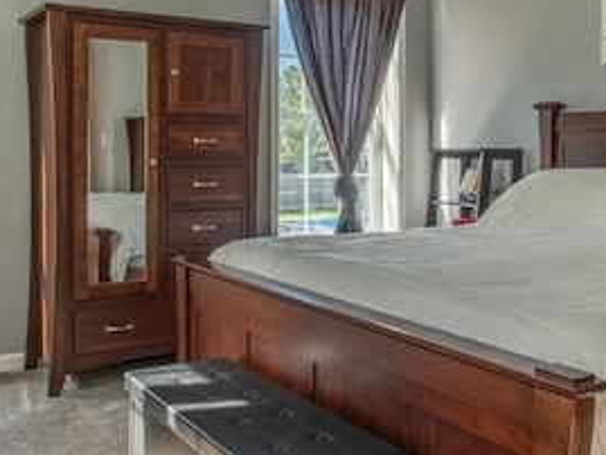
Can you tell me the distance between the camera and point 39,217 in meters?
3.98

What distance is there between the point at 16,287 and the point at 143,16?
1449 millimetres

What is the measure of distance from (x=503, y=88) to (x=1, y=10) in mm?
2658

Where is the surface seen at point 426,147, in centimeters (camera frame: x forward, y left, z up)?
(517, -80, 51)

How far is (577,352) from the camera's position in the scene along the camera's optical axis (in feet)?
5.21

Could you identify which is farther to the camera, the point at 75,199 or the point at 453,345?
the point at 75,199

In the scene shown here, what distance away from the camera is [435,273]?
7.62 ft

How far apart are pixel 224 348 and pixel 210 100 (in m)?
1.46

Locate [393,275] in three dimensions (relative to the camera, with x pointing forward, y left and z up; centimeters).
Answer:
(228, -26, -14)

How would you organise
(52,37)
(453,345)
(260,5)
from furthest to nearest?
(260,5) > (52,37) > (453,345)

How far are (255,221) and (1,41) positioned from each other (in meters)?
1.47

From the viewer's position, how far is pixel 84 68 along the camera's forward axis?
3.63 meters

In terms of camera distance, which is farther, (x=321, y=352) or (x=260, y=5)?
(x=260, y=5)

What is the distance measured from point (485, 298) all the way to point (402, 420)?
14.1 inches

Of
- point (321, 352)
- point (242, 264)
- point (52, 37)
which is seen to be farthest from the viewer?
point (52, 37)

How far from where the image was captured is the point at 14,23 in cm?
393

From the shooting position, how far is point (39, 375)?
396 cm

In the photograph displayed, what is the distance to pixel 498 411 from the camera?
1638mm

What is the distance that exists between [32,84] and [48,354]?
1281 mm

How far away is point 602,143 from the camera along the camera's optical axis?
152 inches

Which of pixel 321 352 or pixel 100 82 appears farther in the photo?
pixel 100 82

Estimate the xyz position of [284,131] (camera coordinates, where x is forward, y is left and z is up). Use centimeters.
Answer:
(474, 10, 56)

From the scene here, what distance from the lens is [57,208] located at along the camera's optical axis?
3.62 metres
